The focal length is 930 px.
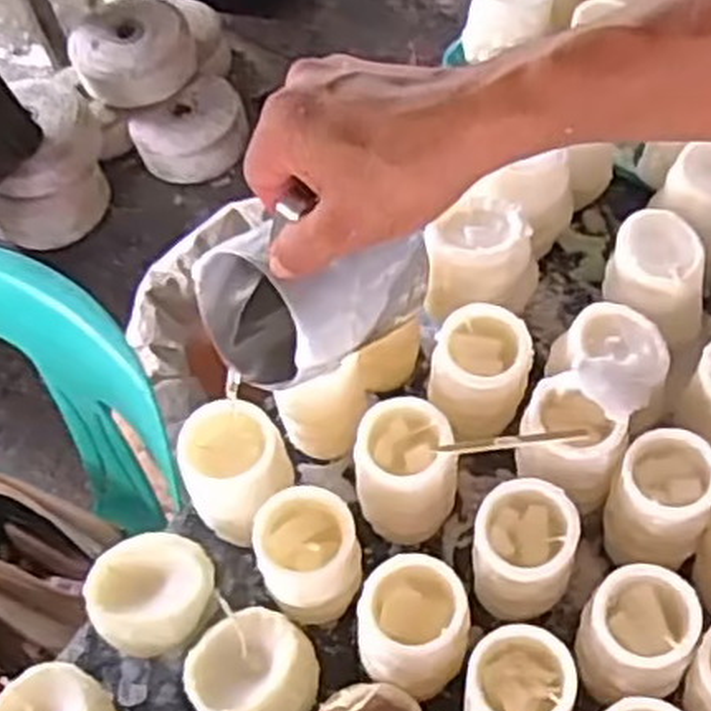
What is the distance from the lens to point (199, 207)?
1.72 metres

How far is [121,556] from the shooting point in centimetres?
58.3

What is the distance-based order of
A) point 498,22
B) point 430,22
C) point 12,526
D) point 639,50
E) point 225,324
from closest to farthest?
point 639,50
point 225,324
point 498,22
point 12,526
point 430,22

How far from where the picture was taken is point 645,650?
1.594ft

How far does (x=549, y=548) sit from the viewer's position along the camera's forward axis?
0.53 meters

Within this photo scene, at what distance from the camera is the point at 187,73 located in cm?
171.0

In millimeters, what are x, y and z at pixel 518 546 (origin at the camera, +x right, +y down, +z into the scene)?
(98, 114, 533)

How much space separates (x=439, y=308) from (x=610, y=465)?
0.614 feet

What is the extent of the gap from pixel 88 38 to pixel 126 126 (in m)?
0.15

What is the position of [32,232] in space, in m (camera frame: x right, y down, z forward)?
(-0.546, -0.206, 1.679)

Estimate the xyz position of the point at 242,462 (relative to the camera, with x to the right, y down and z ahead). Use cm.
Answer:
(-6.7, 6.6, 57.1)

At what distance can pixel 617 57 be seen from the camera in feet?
1.25

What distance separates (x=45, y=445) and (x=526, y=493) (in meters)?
1.18

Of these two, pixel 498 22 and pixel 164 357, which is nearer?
pixel 498 22

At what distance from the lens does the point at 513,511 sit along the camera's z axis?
0.54m

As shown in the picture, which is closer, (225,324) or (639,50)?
(639,50)

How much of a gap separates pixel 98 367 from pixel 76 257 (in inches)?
38.67

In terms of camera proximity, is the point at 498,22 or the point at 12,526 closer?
the point at 498,22

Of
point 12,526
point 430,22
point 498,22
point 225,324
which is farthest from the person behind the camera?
point 430,22

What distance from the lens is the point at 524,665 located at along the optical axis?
50.2 centimetres

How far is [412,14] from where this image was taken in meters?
1.89

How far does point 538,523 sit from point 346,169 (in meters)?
0.25

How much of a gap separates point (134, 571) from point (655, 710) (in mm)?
317
